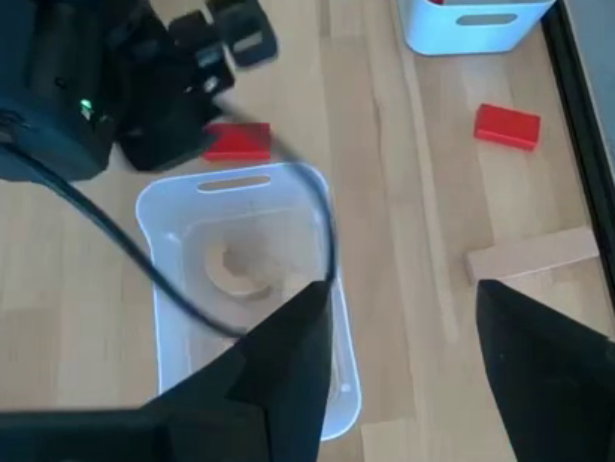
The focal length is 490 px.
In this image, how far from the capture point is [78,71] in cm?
21.8

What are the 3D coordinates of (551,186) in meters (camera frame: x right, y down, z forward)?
(0.236, -0.043, 0.443)

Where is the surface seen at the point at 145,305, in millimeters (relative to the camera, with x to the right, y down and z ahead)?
(-134, 62, 426)

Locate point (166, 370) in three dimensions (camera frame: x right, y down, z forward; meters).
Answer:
(-0.104, 0.103, 0.377)

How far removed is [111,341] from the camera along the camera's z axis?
420mm

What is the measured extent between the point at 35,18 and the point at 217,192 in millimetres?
206

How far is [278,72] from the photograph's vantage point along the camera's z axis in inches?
18.91

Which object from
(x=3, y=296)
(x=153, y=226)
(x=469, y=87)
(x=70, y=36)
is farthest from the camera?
(x=469, y=87)

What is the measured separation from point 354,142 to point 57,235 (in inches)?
10.78

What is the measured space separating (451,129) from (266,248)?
212 mm

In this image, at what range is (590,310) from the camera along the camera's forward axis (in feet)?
1.35

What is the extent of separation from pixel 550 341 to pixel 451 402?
1.183ft

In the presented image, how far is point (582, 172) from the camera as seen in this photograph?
1.447 ft

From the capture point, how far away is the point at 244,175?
381 millimetres

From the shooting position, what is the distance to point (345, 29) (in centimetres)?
49.2

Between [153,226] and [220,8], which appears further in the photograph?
[153,226]

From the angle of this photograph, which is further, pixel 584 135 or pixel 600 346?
pixel 584 135

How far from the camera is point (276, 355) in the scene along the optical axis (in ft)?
0.23

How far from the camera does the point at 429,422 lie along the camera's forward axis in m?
0.40

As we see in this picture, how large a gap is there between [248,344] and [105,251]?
39.9 cm

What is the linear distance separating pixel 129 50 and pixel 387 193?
250mm

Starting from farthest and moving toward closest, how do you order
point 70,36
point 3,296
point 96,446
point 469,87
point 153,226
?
1. point 469,87
2. point 3,296
3. point 153,226
4. point 70,36
5. point 96,446

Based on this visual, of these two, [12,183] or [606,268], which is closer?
[606,268]
